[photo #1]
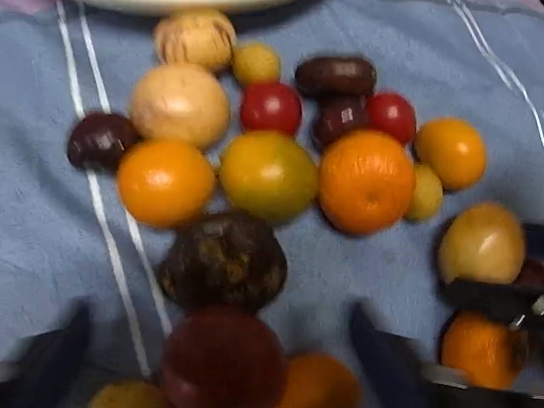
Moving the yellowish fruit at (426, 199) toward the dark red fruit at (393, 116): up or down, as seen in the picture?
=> Up.
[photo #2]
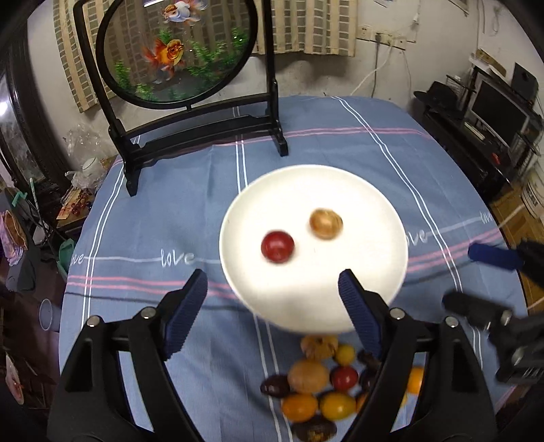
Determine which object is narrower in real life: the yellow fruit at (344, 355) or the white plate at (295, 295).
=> The yellow fruit.
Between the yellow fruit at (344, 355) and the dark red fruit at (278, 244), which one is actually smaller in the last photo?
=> The yellow fruit.
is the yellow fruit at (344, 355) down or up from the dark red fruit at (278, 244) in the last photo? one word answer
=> Down.
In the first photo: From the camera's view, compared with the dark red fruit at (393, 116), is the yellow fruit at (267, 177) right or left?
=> Left.
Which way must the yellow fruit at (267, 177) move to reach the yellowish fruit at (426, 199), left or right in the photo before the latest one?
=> Right.
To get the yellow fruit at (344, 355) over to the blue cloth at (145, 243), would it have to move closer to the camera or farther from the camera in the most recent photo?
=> Farther.
